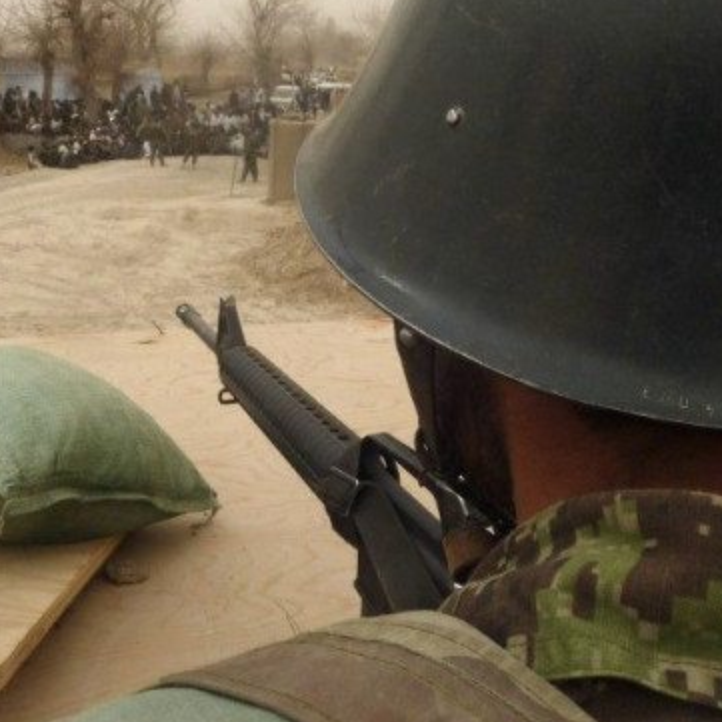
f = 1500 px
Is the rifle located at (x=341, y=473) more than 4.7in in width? nope
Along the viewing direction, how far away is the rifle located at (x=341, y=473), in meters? 1.202
